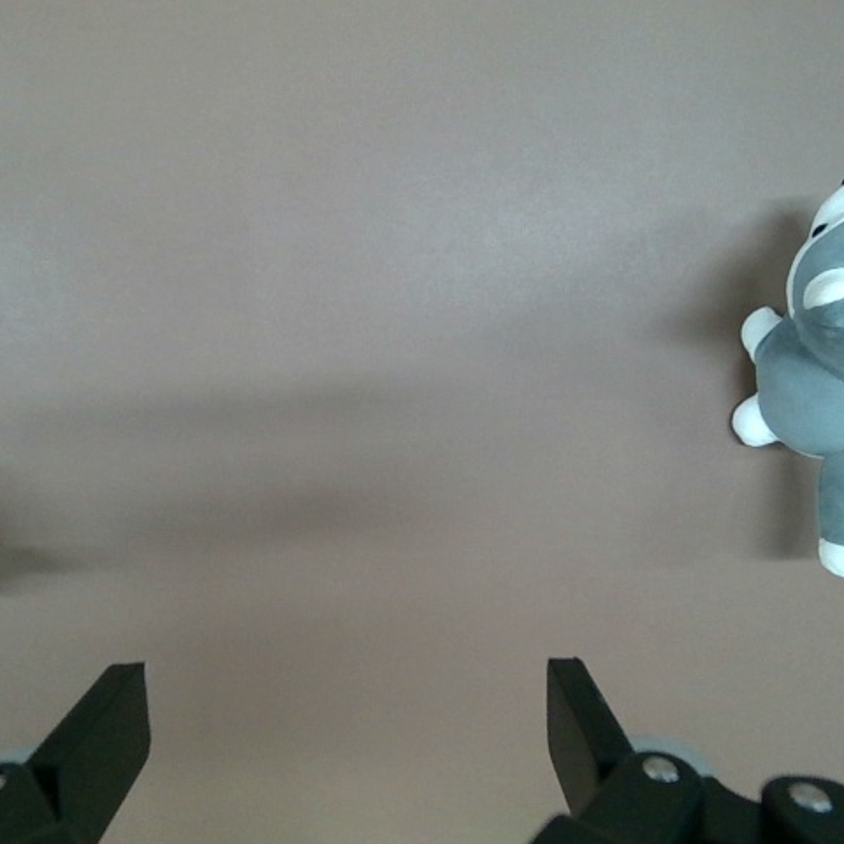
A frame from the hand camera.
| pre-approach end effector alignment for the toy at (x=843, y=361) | right 12 in, up 3 in |
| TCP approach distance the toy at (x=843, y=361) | 11 in |
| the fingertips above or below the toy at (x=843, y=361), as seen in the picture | below |
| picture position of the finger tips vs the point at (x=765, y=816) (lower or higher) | higher |
